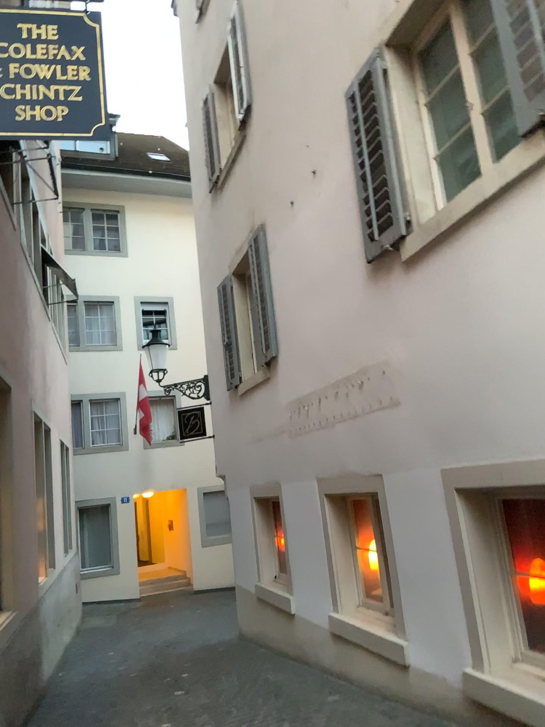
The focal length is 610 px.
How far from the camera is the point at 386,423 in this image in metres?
4.41

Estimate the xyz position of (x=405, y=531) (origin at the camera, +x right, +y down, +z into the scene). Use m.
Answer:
(0.93, 1.22, 4.20)

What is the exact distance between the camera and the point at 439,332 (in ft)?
12.1

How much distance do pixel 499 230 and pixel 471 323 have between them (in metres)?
0.54

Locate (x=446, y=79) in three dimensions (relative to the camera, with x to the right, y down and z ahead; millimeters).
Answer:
(1138, -1801, 3955)

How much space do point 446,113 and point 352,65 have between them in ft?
3.34

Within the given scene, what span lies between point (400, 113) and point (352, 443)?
248cm

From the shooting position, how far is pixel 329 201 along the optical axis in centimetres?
498

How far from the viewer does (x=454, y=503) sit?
3617 mm

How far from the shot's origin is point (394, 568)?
174 inches

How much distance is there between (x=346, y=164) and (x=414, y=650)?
355cm

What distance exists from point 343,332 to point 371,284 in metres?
0.54

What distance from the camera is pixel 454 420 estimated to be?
363 cm

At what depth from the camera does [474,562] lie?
11.7 ft

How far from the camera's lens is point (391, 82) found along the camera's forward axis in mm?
4160

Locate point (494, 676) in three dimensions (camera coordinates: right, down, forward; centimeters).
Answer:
(125, 180, 341)

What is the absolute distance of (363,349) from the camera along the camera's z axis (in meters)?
4.61
